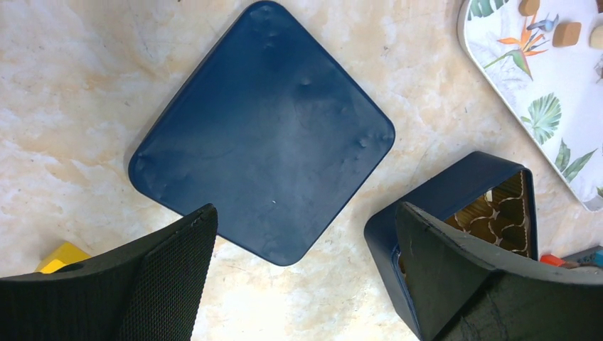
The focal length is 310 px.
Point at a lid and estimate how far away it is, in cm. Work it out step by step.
Pixel: (269, 140)
Edges: (187, 80), (343, 205)
Size in pixels = sqrt((343 - 187)**2 + (205 - 80)**2) = 200 px
Physical size ~ 18.4 cm
Depth = focal length * physical size / size in pixels = 310 * 18.4 / 200 = 28.5 cm
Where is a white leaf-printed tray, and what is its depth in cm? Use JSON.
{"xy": [543, 77], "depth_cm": 36.1}
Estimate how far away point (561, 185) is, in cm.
45.8
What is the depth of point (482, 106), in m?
0.351
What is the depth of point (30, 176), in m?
0.222
